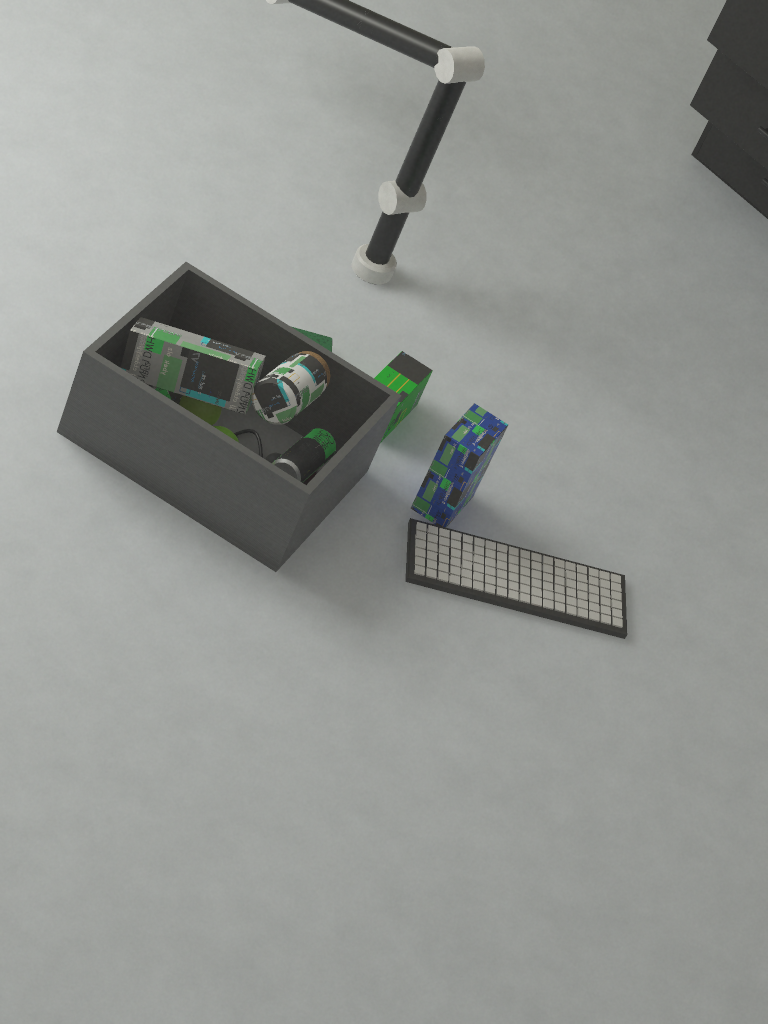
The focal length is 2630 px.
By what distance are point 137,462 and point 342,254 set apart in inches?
29.21

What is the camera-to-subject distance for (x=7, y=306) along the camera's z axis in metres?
4.14

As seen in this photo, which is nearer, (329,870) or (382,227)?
(329,870)

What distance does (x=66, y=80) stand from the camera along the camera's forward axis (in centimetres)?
459.8

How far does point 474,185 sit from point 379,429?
2.946 ft

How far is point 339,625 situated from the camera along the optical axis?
3.89 metres

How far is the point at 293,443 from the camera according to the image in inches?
162.52

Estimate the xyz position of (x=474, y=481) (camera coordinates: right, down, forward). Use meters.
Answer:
(0.141, -0.047, 4.093)

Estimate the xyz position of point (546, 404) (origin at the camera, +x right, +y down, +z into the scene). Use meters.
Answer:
(0.272, -0.180, 4.401)

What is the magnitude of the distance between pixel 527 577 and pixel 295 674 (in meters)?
0.46

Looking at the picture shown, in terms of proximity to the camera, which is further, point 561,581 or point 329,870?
point 561,581

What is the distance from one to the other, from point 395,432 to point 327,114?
32.24 inches

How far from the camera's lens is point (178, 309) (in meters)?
4.13

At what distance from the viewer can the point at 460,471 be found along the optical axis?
402.7 centimetres

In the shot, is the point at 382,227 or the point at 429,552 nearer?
the point at 429,552

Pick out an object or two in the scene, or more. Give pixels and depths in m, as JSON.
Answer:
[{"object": "box", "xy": [459, 466], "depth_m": 4.023}, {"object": "jar", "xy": [290, 387], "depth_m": 3.902}]

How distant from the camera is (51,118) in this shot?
4510 mm

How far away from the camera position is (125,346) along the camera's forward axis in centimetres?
400.3
